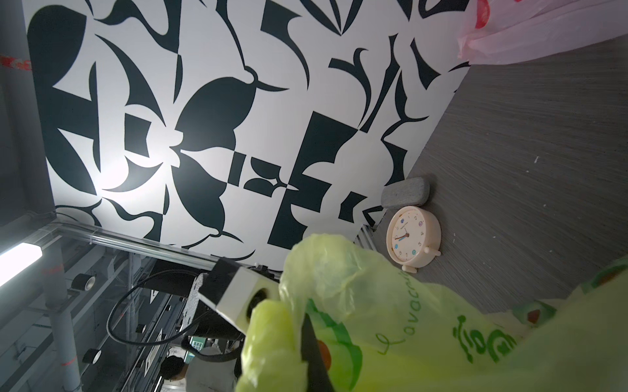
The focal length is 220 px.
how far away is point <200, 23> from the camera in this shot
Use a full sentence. In camera coordinates, point <200, 23> has a depth of 47.3 centimetres.
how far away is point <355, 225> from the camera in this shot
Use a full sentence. In camera coordinates, point <355, 225> has a depth of 73.2 centimetres.
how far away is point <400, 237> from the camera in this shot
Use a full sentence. In camera coordinates, point <400, 237> has a depth of 50.4 centimetres.
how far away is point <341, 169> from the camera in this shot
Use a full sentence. In camera coordinates, point <341, 169> has a depth of 64.4 centimetres.
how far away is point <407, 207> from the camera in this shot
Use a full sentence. In camera coordinates, point <407, 207> has a depth of 50.2 centimetres.
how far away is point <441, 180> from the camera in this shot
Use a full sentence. In camera coordinates, point <441, 180> has a depth of 47.6 centimetres.
